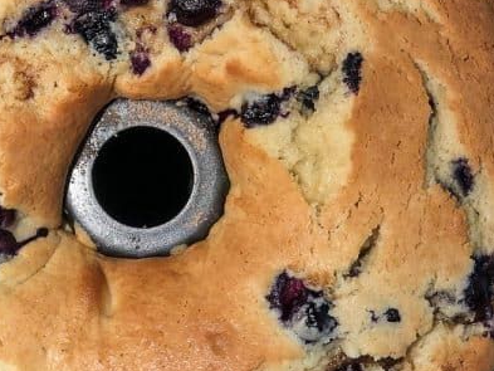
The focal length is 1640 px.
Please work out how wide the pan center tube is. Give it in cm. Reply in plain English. Best guess: 5.1 centimetres.
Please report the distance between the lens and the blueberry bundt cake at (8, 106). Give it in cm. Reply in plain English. Somewhere near 45.2 centimetres.
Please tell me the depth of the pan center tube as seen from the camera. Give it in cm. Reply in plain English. Depth: 51.7 centimetres.
